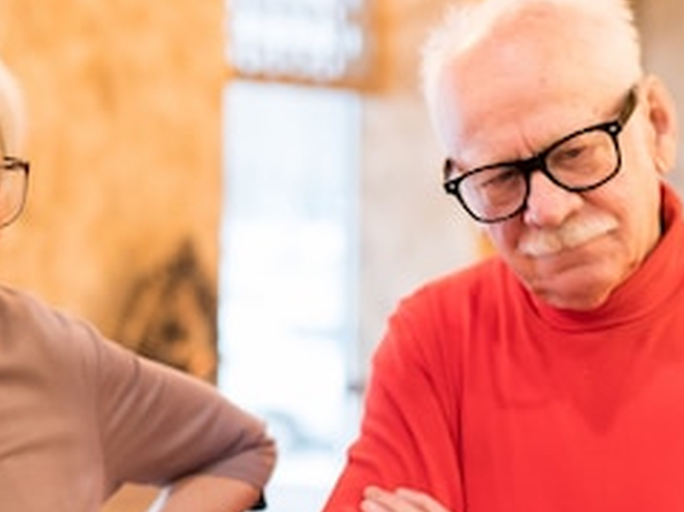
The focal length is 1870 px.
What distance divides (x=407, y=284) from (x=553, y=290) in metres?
4.50

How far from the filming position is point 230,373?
5905 millimetres

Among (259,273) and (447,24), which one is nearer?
(447,24)

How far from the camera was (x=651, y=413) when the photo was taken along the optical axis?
1.88 meters

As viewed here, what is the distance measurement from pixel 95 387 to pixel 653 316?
637 millimetres

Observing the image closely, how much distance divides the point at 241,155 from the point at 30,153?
1958 mm

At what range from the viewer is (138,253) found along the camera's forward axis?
14.5 ft

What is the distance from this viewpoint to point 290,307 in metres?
6.18

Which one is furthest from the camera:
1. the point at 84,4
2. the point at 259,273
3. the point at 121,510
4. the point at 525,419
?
the point at 259,273

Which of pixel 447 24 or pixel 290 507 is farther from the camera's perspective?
pixel 290 507

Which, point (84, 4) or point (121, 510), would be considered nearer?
point (121, 510)

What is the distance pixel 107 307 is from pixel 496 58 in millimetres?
2522

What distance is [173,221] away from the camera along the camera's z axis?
15.0 feet

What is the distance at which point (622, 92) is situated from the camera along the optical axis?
194 cm

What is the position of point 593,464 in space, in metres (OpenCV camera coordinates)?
(0.25, 0.21, 1.88)

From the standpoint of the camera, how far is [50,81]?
13.6 ft

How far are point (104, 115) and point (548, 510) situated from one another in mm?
2626

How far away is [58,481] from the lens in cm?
204

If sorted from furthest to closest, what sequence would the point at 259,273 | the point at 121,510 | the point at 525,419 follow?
the point at 259,273
the point at 121,510
the point at 525,419

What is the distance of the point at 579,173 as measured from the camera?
191 cm

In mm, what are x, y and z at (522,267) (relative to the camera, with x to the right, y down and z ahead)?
(186, 12, 1939)

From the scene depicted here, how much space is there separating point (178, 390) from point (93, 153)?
85.3 inches

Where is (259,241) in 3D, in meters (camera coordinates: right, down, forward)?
(-0.27, -0.05, 6.14)
